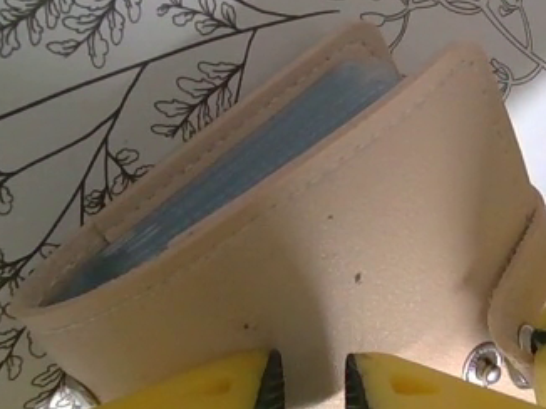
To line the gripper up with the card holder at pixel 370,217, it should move 0.8 cm right and 2.2 cm up.
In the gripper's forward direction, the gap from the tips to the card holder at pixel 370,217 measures 0.9 cm.
